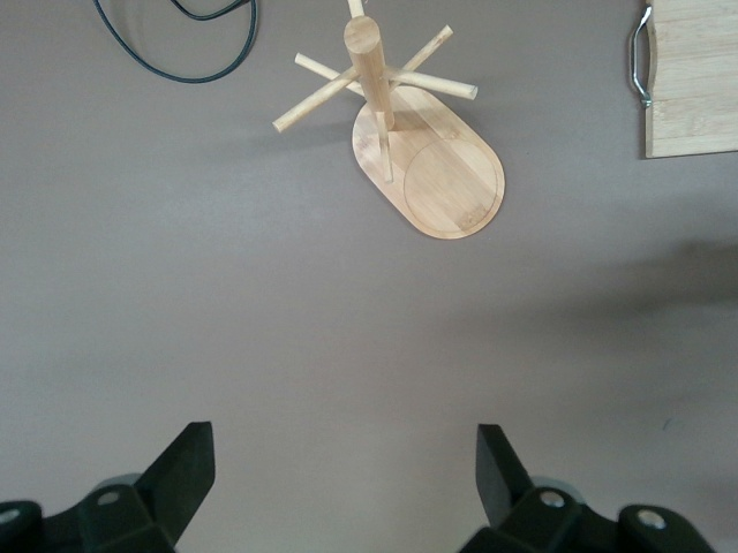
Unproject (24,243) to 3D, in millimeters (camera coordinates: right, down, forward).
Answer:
(-503, -55, 640)

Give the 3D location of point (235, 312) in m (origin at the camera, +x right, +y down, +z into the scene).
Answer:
(-0.193, 0.044, 0.631)

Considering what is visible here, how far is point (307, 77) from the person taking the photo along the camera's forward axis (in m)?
0.579

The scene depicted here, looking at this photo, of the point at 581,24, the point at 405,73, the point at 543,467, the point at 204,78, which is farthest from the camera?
the point at 543,467

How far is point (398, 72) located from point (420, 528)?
24.17 inches

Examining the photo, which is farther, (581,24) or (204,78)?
(204,78)

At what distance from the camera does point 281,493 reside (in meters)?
0.665

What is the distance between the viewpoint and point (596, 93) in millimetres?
554

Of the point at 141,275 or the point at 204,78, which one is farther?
the point at 141,275

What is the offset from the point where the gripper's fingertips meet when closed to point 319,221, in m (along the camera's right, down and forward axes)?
(-0.061, -0.143, 0.440)

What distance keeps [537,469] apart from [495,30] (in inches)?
23.26

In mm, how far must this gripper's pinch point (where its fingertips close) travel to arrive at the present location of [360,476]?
536

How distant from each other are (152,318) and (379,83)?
1.558 feet

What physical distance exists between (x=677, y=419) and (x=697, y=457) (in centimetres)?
6.2

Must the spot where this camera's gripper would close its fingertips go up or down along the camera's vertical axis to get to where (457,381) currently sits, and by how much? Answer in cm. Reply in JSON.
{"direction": "down", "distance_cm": 7.7}

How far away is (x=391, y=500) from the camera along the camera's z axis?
65.3 centimetres

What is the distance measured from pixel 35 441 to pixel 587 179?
0.889m

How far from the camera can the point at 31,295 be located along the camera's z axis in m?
0.650

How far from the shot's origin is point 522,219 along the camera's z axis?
583 mm

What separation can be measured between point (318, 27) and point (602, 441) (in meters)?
0.675

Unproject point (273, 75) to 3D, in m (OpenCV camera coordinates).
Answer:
(-0.129, -0.270, 0.582)

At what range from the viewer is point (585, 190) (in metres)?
0.572

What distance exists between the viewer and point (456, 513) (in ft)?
2.127

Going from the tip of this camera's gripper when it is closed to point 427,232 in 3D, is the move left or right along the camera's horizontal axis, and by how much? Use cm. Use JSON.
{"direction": "right", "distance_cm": 8.1}

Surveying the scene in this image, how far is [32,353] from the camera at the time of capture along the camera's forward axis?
663 mm

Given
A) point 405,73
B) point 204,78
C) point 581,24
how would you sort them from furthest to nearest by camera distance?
1. point 204,78
2. point 581,24
3. point 405,73

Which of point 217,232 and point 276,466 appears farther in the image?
point 276,466
